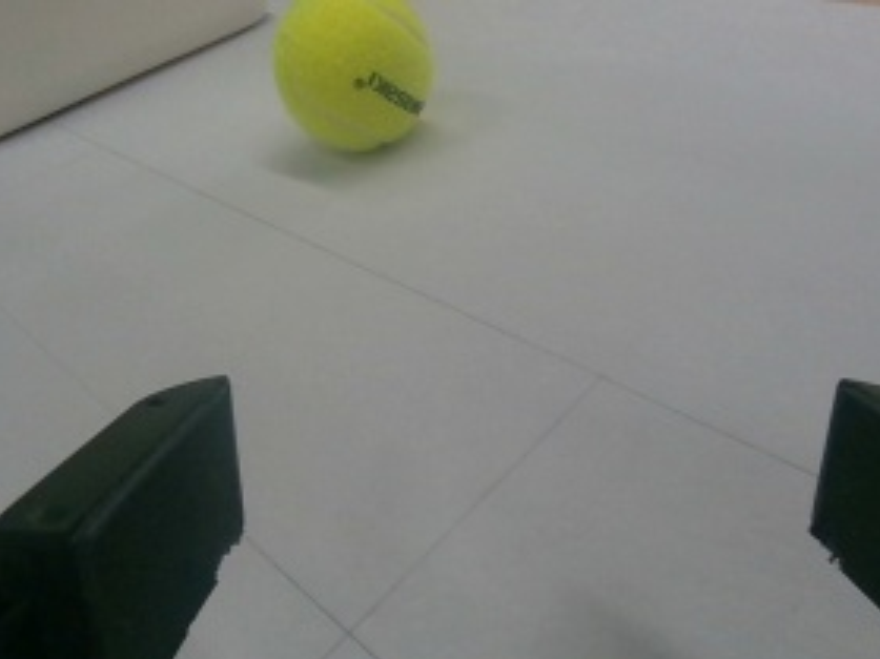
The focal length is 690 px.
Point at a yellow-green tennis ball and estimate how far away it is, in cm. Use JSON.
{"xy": [354, 70], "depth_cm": 26.4}
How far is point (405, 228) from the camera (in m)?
0.255
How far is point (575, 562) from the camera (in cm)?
14.8
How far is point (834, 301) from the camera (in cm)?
19.7
